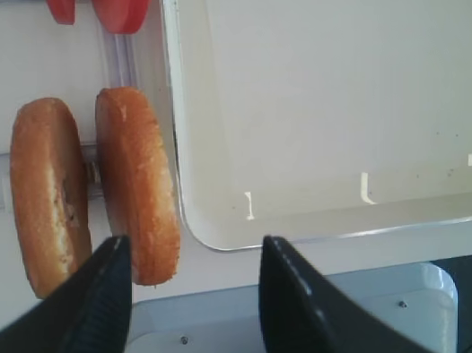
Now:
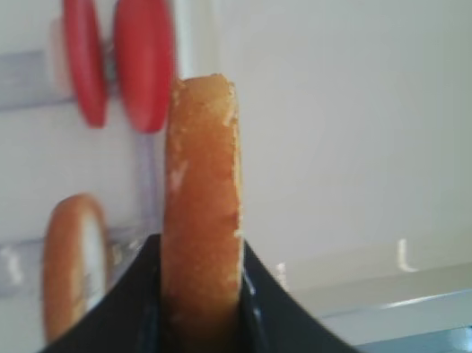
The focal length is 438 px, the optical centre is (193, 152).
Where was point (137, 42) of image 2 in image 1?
out of view
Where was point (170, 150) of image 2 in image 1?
moved
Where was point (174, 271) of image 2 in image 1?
moved
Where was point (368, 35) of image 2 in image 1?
out of view
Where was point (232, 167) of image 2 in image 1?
moved
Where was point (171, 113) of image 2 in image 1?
moved
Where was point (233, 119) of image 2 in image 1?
moved
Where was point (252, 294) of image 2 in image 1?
on the gripper
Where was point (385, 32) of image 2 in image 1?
out of view
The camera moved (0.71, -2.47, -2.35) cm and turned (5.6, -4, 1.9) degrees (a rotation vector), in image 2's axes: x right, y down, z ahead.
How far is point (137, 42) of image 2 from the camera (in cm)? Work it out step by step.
Same point in image 1: out of view, so can't triangulate
Depth by eye ≈ 21.1 cm
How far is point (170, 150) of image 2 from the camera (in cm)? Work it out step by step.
Same point in image 1: it moved, so can't triangulate
Depth by eye ≈ 8.6 cm
